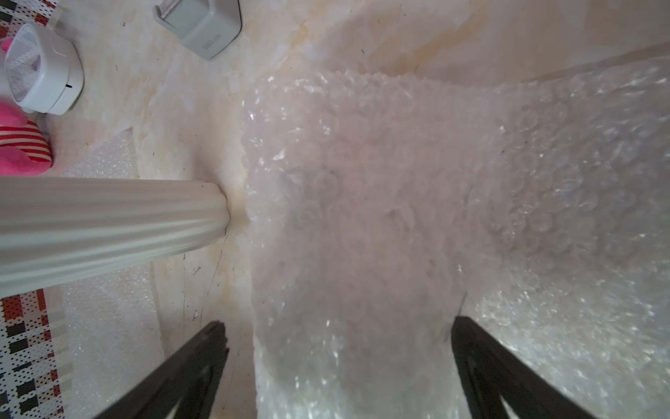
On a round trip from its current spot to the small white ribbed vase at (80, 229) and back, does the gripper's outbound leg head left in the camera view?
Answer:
yes
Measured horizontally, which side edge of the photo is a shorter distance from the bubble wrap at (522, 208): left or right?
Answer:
right
